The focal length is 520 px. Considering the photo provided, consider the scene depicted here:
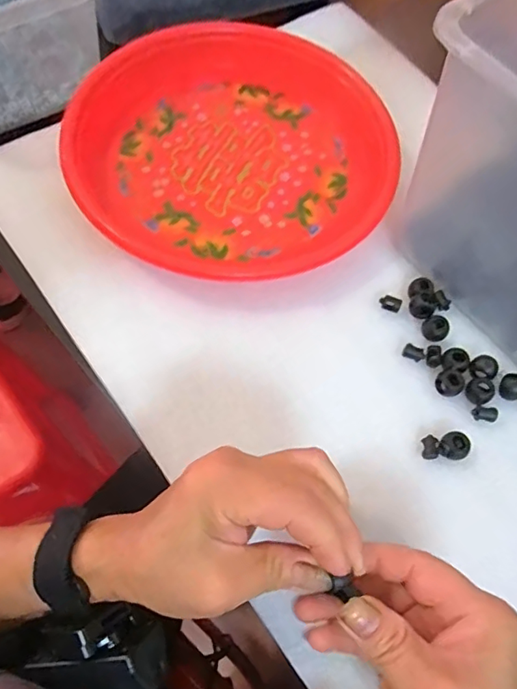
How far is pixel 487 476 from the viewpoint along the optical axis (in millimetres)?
322

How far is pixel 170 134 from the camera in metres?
0.440

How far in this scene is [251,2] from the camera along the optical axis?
1.779 feet

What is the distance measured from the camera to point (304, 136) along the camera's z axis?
0.453 metres

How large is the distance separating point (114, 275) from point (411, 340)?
211 millimetres

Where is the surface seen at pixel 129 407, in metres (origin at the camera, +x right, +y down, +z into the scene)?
(-0.084, 0.043, 0.337)

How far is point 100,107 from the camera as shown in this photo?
1.424 feet

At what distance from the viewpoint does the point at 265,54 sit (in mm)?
469

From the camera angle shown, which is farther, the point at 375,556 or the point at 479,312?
the point at 479,312

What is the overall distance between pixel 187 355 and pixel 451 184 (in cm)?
22.6

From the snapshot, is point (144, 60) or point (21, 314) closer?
point (144, 60)

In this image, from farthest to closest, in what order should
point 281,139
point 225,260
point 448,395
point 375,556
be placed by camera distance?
point 281,139
point 225,260
point 448,395
point 375,556

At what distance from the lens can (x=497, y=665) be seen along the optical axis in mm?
195

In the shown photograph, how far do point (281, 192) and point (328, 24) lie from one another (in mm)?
210

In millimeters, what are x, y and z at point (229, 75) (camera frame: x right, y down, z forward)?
(-25, -213, 469)

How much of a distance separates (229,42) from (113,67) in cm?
9.7

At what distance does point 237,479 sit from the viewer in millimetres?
217

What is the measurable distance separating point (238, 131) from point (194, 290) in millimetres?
157

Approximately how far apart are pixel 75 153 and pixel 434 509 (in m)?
0.363

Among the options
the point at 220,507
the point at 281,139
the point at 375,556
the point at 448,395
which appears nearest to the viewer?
the point at 220,507

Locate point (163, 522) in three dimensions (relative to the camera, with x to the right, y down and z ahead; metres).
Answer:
(-0.041, 0.078, 0.215)

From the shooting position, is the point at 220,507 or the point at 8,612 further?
the point at 8,612

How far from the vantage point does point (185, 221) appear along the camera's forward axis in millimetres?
402
